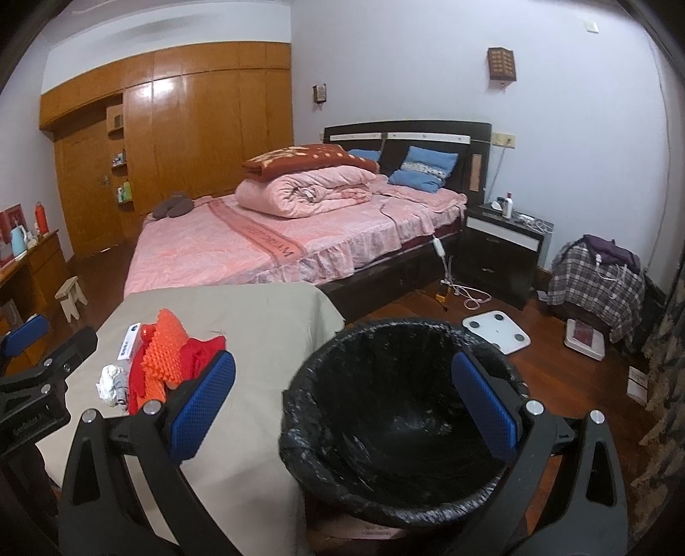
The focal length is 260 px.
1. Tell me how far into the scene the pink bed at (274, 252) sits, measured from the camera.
954 mm
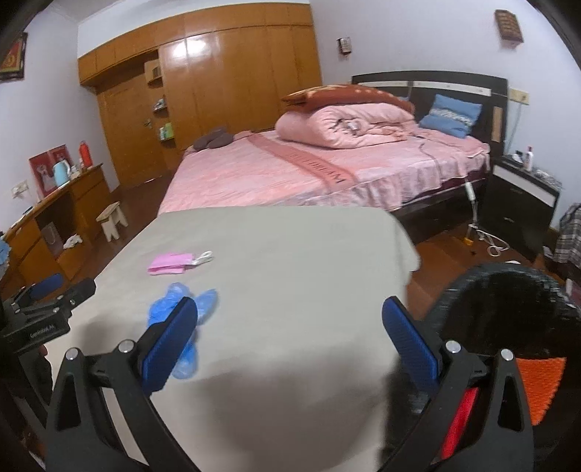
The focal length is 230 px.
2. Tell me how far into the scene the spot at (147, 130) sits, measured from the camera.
2744 mm
